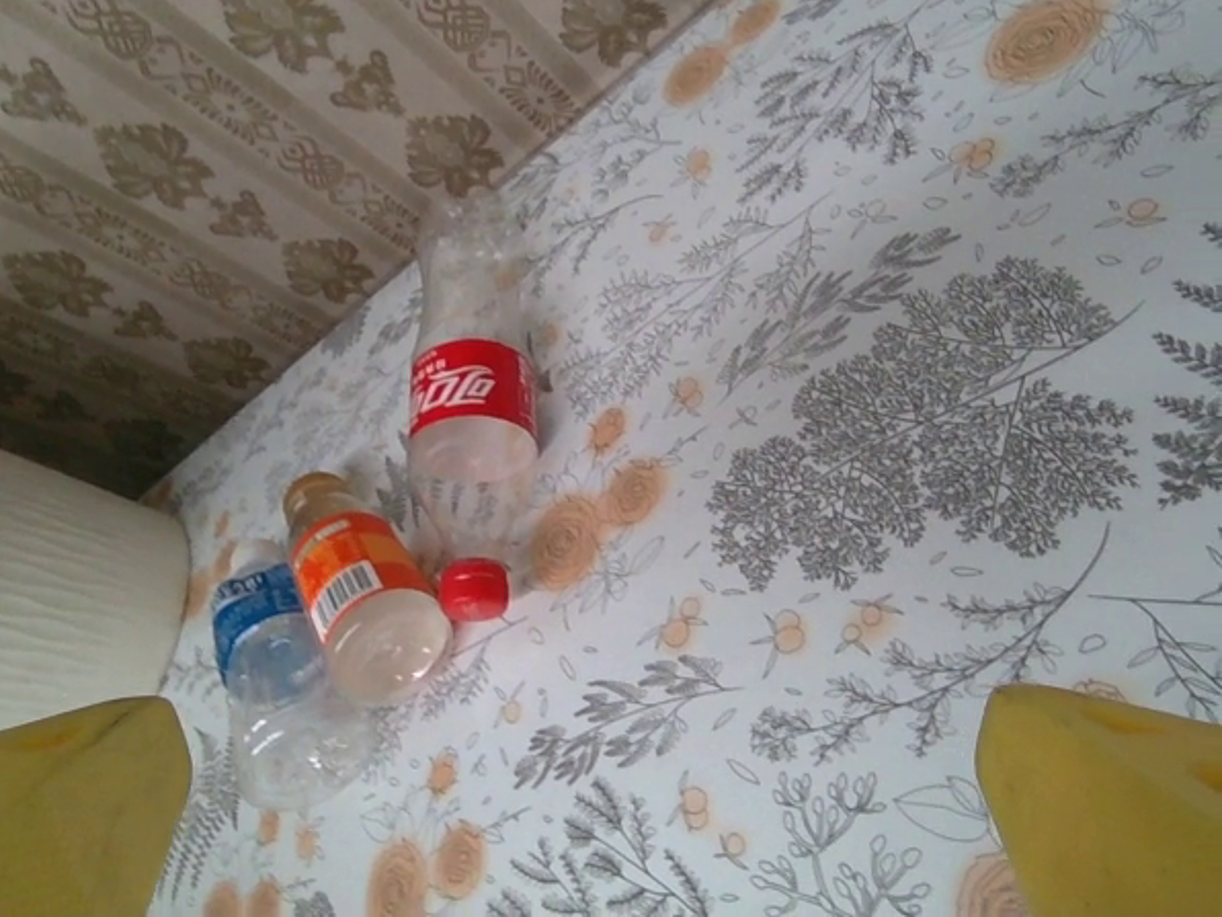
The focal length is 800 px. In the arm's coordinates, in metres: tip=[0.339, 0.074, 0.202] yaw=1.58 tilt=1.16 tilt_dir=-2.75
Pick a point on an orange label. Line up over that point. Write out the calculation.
Orange label: pixel (349, 559)
Going straight down, the gripper lands at: (1035, 837)
Gap right in the picture ≈ -0.247 m
Gap up in the picture ≈ 0.134 m
Picture right, in the arm's axes = (cos(yaw), sin(yaw)) = (cos(1.58), sin(1.58)) = (-0.009, 1.000)
Picture up, in the arm's axes = (-sin(yaw), cos(yaw)) = (-1.000, -0.009)
Move = gap right × picture right + gap up × picture up = -0.247 × (-0.009, 1.000) + 0.134 × (-1.000, -0.009) = (-0.132, -0.248) m
New position = tip + move = (0.339, 0.074) + (-0.132, -0.248) = (0.207, -0.174) m
Length of the move = √((-0.132)² + (-0.248)²) = 0.281 m
Lined up before the move (within 0.02 m)? 0.281 ≥ 0.02, so no
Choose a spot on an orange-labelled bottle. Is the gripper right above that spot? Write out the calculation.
Orange-labelled bottle: pixel (382, 624)
Going straight down, the gripper lands at: (1035, 837)
Gap right in the picture ≈ -0.227 m
Gap up in the picture ≈ 0.099 m
Picture right, in the arm's axes = (cos(yaw), sin(yaw)) = (cos(1.58), sin(1.58)) = (-0.009, 1.000)
Picture up, in the arm's axes = (-sin(yaw), cos(yaw)) = (-1.000, -0.009)
Move = gap right × picture right + gap up × picture up = -0.227 × (-0.009, 1.000) + 0.099 × (-1.000, -0.009) = (-0.097, -0.228) m
New position = tip + move = (0.339, 0.074) + (-0.097, -0.228) = (0.242, -0.154) m
Length of the move = √((-0.097)² + (-0.228)²) = 0.248 m
Lined up (within 0.02 m)? 0.248 ≥ 0.02, so no
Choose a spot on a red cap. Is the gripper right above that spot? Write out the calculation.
Red cap: pixel (472, 583)
Going straight down, the gripper lands at: (1035, 837)
Gap right in the picture ≈ -0.179 m
Gap up in the picture ≈ 0.108 m
Picture right, in the arm's axes = (cos(yaw), sin(yaw)) = (cos(1.58), sin(1.58)) = (-0.009, 1.000)
Picture up, in the arm's axes = (-sin(yaw), cos(yaw)) = (-1.000, -0.009)
Move = gap right × picture right + gap up × picture up = -0.179 × (-0.009, 1.000) + 0.108 × (-1.000, -0.009) = (-0.106, -0.180) m
New position = tip + move = (0.339, 0.074) + (-0.106, -0.180) = (0.233, -0.106) m
Length of the move = √((-0.106)² + (-0.180)²) = 0.209 m
Lined up (within 0.02 m)? 0.209 ≥ 0.02, so no
